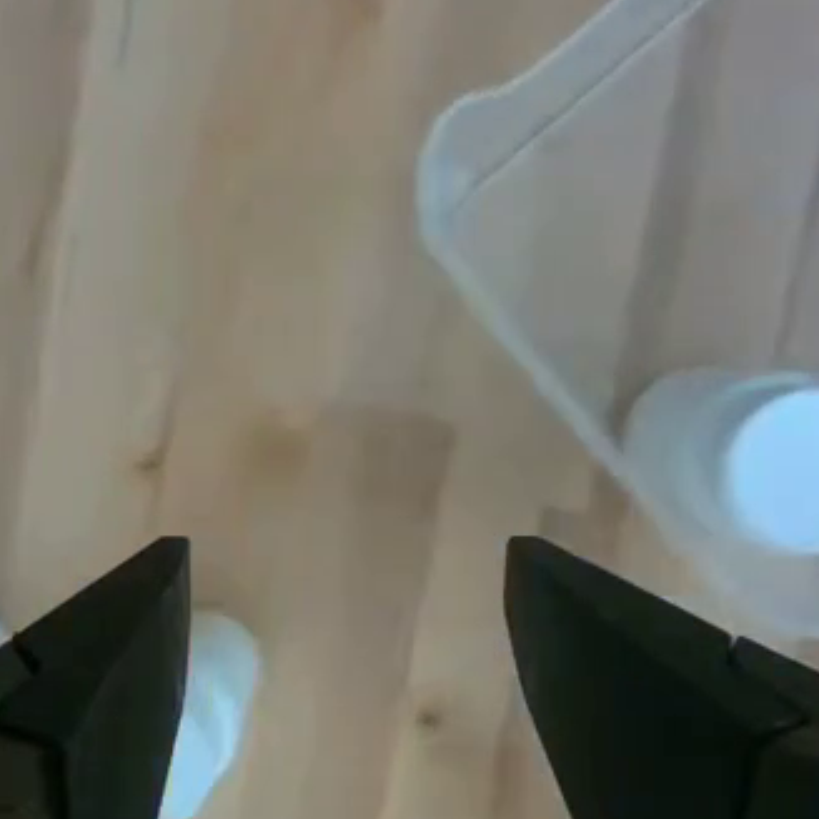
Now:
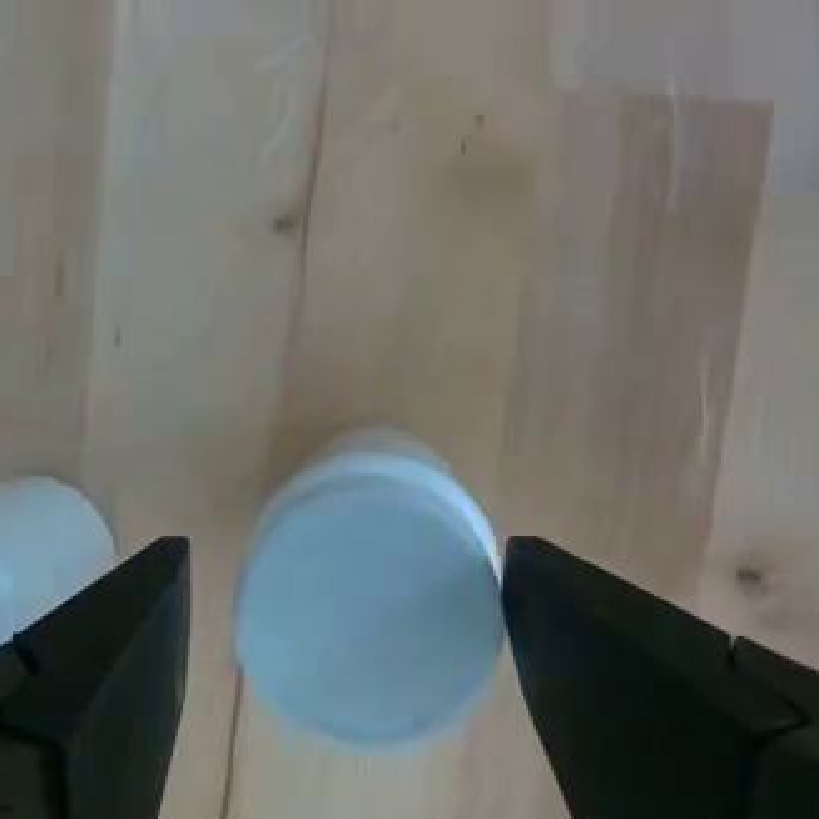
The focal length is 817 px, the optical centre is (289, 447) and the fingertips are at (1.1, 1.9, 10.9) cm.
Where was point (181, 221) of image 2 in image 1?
[79, 457]
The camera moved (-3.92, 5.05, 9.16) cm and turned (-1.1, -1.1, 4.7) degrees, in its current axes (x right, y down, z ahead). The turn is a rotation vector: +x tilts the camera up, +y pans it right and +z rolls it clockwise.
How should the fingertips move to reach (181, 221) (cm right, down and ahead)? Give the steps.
In image 1: (79, 457)
Lens distortion: small
With the camera's turn undone = (79, 457) rotated by (1.1, 1.1, -4.7) degrees = (97, 458)
Shift in y = 458 - 221 = 237 px
Pixels from centre = 458 - 447 = 11 px
Depth = (focal length * move down - pixels from centre * move ahead) / shift = (817 * 5.05 - 11 * 9.16) / 237 = (4125.85 - 100.76) / 237 = 4025.09 / 237 = 17.0 cm
Right of the camera = (x - centre x) * depth / focal length = (181 - 289) * 17.0 / 817 = -2.2 cm
Down from the camera = (y - centre y) * depth / focal length = (221 - 447) * 17.0 / 817 = -4.7 cm
From the fingertips = (right, down, depth) - fingertips = (-2.2, -4.7, 17.0) - (1.1, 1.9, 10.9) = (-3.3, -6.6, 6.1) cm
Would the fingertips close on that exact spot? no
